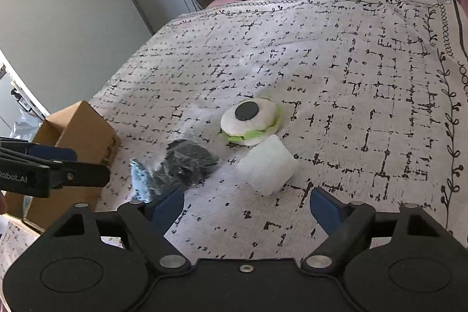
nearer the camera, the white soft block near [268, 165] or the cardboard box near [78, 128]: white soft block
the white soft block near [268, 165] real width (inches): 1.6
